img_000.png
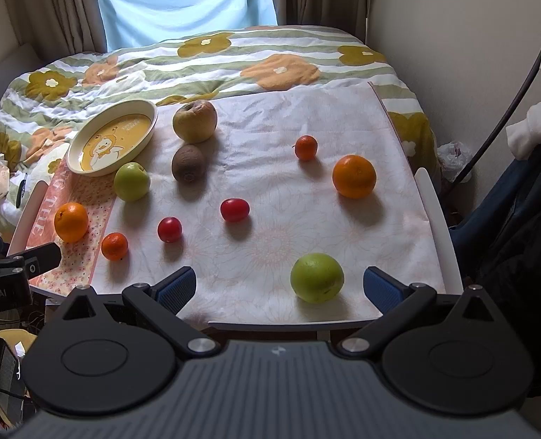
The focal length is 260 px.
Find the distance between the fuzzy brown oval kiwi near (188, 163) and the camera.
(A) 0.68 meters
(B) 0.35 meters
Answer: B
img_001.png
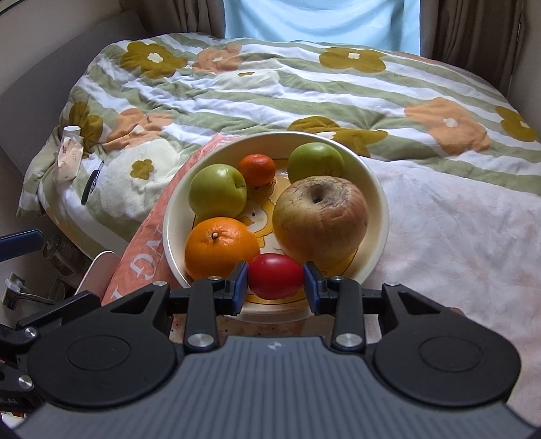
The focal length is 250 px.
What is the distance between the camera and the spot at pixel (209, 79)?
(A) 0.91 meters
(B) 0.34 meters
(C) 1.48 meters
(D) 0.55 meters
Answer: A
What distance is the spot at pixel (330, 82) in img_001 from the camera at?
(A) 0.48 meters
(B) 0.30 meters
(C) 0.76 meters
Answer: C
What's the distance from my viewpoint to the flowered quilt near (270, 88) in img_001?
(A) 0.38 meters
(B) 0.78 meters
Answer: B
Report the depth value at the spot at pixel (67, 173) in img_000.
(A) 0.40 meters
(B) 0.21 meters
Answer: A
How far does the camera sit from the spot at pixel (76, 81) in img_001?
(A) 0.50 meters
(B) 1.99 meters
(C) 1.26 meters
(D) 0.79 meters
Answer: D
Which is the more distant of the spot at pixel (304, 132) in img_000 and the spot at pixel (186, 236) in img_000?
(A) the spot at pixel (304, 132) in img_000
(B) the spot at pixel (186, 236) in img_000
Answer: A
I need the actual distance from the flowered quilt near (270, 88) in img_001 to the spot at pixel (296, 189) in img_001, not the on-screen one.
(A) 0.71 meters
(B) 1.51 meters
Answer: A
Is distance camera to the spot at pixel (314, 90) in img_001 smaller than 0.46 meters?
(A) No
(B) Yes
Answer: A
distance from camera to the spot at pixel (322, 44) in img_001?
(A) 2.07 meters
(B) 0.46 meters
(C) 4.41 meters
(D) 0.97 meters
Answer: D
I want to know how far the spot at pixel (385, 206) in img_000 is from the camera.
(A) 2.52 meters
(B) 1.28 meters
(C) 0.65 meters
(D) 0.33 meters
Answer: D
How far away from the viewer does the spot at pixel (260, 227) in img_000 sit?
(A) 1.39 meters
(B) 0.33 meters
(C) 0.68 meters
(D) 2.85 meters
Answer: B
